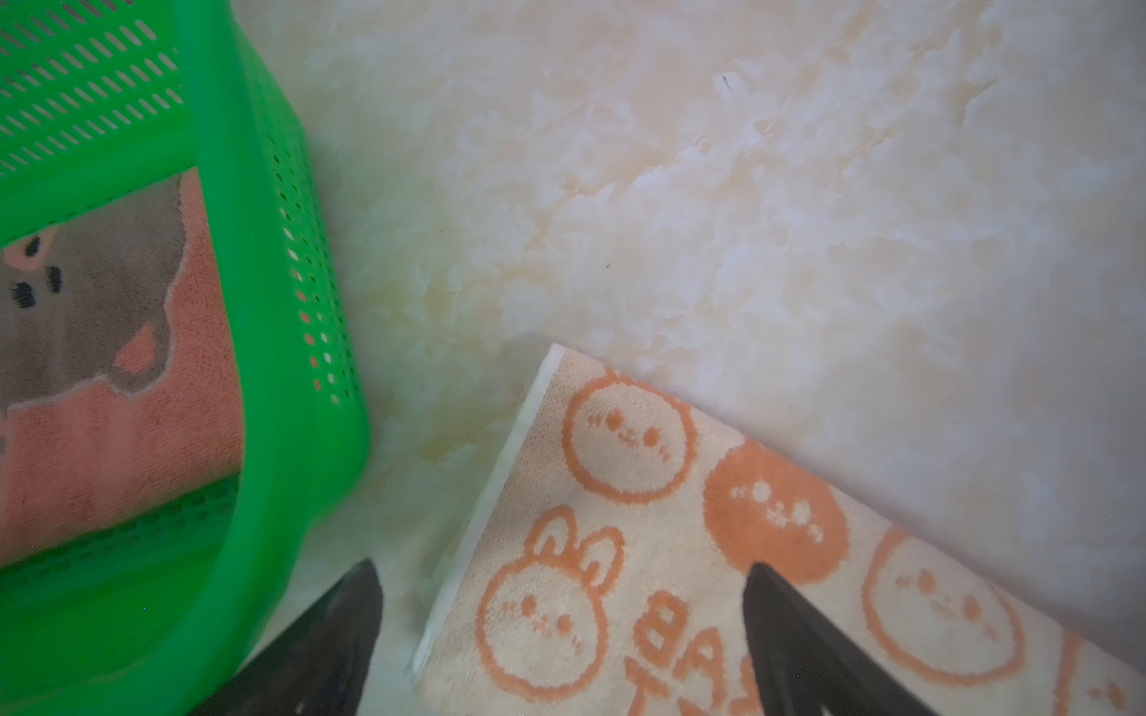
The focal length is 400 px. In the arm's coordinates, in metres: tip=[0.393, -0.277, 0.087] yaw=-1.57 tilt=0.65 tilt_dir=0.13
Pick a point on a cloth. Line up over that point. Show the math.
Cloth: pixel (634, 505)
Going straight down, the gripper lands at: (573, 519)
Error right in the image ≈ 0.026 m
Error up in the image ≈ 0.005 m
Image right, in the arm's axes = (cos(yaw), sin(yaw)) = (cos(-1.57), sin(-1.57)) = (0.001, -1.000)
Image up, in the arm's axes = (-sin(yaw), cos(yaw)) = (1.000, 0.001)
Move = error right × image right + error up × image up = 0.026 × (0.001, -1.000) + 0.005 × (1.000, 0.001) = (0.005, -0.026) m
New position = tip + move = (0.393, -0.277) + (0.005, -0.026) = (0.398, -0.303) m
Length of the move = √(0.005² + (-0.026)²) = 0.026 m
Already lined up (within 0.02 m)? 0.026 ≥ 0.02, so no
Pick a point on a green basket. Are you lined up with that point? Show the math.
Green basket: pixel (141, 93)
Going straight down, the gripper lands at: (573, 519)
Error right in the image ≈ -0.196 m
Error up in the image ≈ 0.179 m
Image right, in the arm's axes = (cos(yaw), sin(yaw)) = (cos(-1.57), sin(-1.57)) = (0.001, -1.000)
Image up, in the arm's axes = (-sin(yaw), cos(yaw)) = (1.000, 0.001)
Move = error right × image right + error up × image up = -0.196 × (0.001, -1.000) + 0.179 × (1.000, 0.001) = (0.179, 0.196) m
New position = tip + move = (0.393, -0.277) + (0.179, 0.196) = (0.572, -0.081) m
Length of the move = √(0.179² + 0.196²) = 0.265 m
Lined up (within 0.02 m)? 0.265 ≥ 0.02, so no
